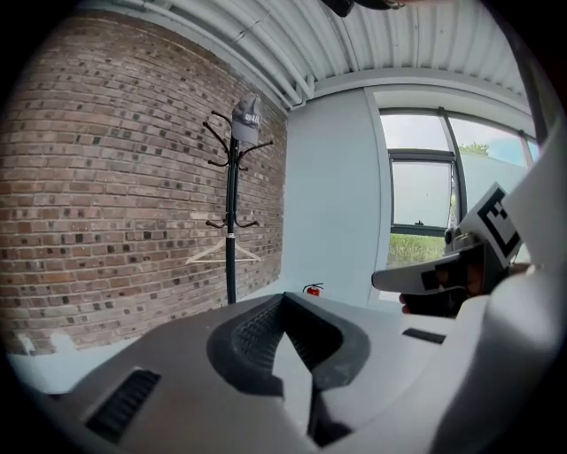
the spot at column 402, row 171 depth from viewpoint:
1.14 metres
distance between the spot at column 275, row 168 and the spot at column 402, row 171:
1.46 metres
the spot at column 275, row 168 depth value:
1.44 metres
